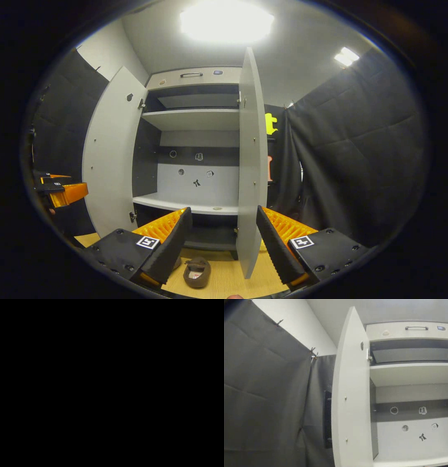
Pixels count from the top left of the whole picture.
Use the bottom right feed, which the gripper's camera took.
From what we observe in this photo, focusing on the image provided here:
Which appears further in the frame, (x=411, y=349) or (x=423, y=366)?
(x=411, y=349)

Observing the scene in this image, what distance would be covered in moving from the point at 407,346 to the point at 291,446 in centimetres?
117.5

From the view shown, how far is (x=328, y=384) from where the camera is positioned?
1343 mm

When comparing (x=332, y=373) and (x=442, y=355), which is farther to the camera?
(x=332, y=373)

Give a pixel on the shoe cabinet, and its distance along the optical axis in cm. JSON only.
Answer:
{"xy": [417, 374], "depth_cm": 55.5}

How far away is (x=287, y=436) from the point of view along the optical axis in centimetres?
97.7

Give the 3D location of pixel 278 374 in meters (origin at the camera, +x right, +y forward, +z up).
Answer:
(-0.519, 1.101, 0.104)

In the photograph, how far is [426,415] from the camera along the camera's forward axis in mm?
571

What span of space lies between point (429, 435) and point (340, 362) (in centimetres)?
65.1

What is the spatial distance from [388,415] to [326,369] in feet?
3.127

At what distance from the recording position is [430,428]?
535 mm

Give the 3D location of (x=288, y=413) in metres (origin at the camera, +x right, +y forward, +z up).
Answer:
(-0.430, 1.079, -0.268)

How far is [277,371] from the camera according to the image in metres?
1.089

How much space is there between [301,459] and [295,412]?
466mm

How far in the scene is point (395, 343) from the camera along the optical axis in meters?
0.622

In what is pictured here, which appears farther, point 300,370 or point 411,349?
point 300,370

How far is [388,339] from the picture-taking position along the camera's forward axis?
60.4 centimetres

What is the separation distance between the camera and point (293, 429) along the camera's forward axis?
3.459 feet
